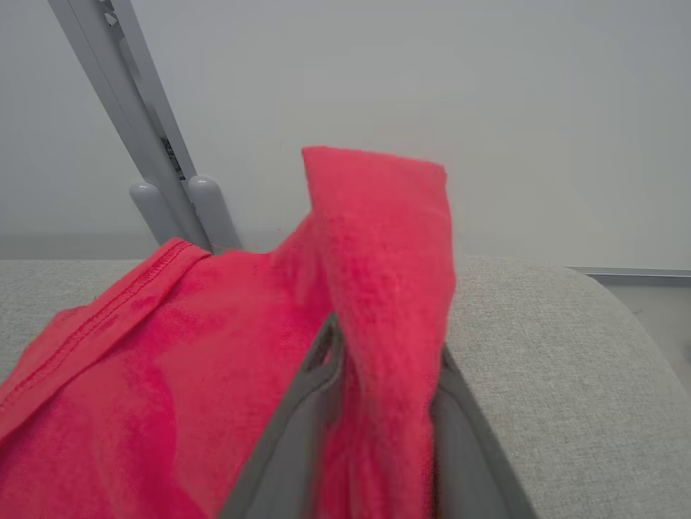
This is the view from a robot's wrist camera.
The spot at pixel (x=292, y=209) or the spot at pixel (x=624, y=494), which one's closer?
the spot at pixel (x=624, y=494)
Estimate depth: the spot at pixel (x=139, y=247).
approximately 0.557 m
Looking at this photo, what's the depth of the spot at pixel (x=475, y=348)?
approximately 0.180 m
Judging from the image, how far is the spot at pixel (x=667, y=250) from the spot at pixel (x=292, y=209)?
approximately 0.599 m
closer one? the spot at pixel (x=497, y=360) / the spot at pixel (x=272, y=213)
the spot at pixel (x=497, y=360)
Range to the spot at pixel (x=667, y=250)?
approximately 0.528 m
